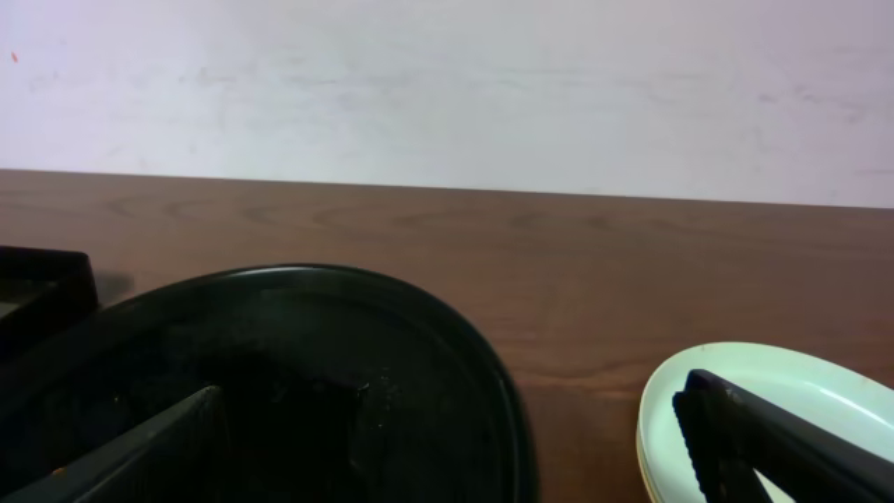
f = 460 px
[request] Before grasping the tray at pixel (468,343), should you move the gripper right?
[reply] yep
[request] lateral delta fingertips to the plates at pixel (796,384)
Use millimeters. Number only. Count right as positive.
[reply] +228
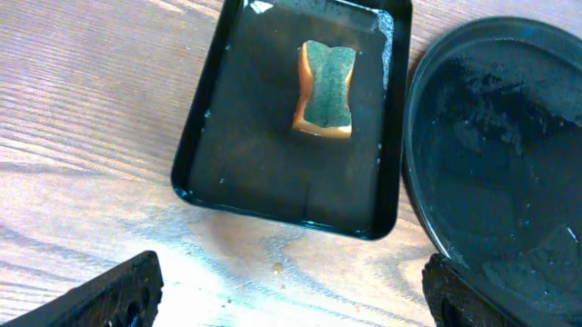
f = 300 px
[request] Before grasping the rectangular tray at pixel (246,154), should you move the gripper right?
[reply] nope
